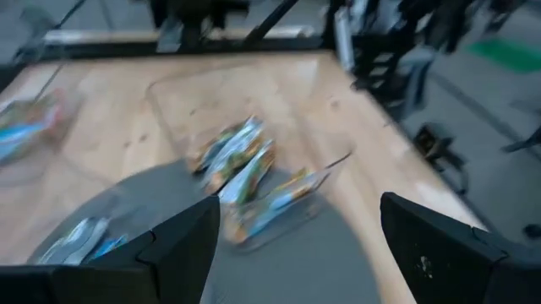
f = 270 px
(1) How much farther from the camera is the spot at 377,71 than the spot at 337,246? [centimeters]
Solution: ~49.3 centimeters
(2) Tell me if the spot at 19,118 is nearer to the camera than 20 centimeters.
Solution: no
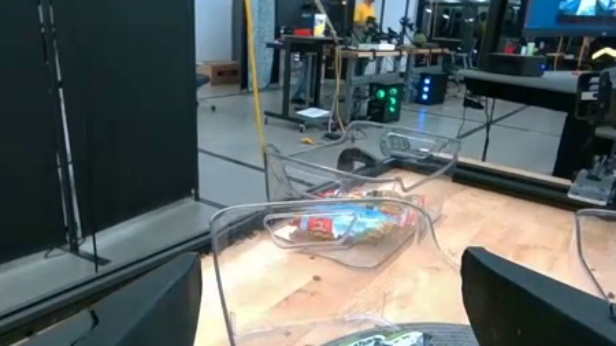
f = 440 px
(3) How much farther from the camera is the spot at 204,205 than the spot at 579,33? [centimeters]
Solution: ~139.6 centimeters
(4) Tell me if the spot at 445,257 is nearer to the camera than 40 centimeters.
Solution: no
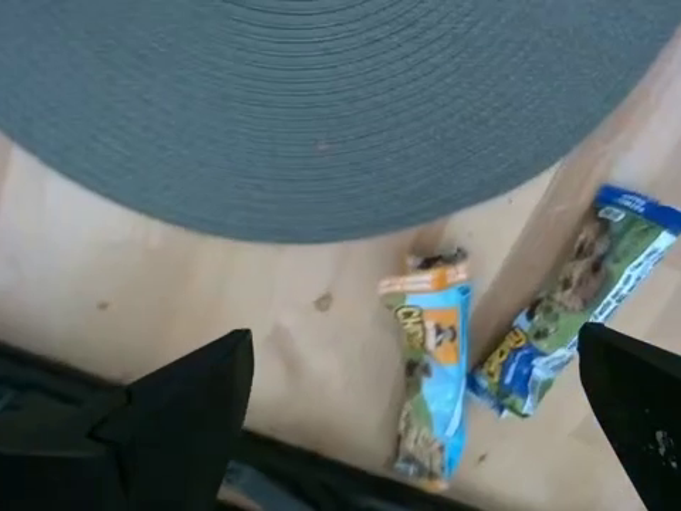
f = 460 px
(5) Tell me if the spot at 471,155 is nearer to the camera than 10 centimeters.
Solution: no
